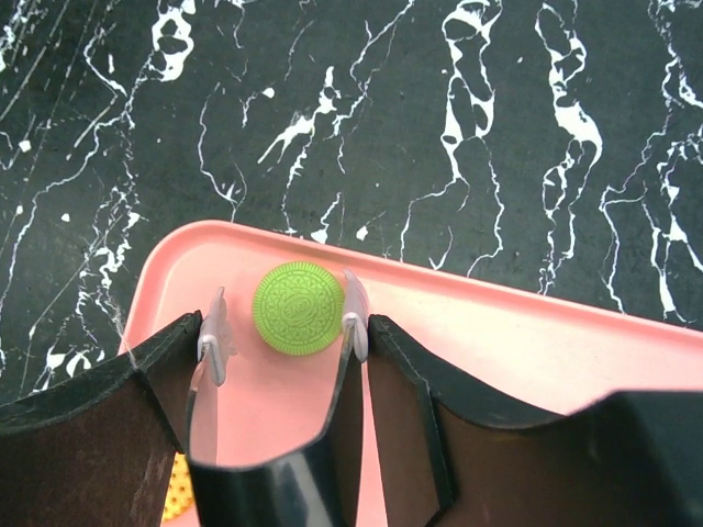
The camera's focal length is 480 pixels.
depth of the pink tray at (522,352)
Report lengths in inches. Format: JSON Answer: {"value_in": 9.0}
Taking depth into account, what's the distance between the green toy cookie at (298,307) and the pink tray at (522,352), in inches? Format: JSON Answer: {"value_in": 4.2}
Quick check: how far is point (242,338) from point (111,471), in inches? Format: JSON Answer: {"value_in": 6.1}
